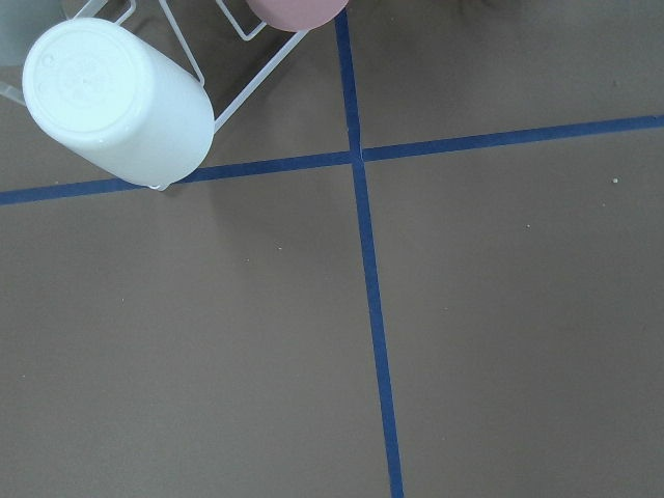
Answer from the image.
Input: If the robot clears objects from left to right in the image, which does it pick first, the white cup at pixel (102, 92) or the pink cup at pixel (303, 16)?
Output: the white cup
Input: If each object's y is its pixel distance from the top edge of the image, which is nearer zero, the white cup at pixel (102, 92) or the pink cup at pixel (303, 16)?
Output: the pink cup
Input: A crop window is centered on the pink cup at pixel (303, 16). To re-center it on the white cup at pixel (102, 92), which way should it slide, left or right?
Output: left
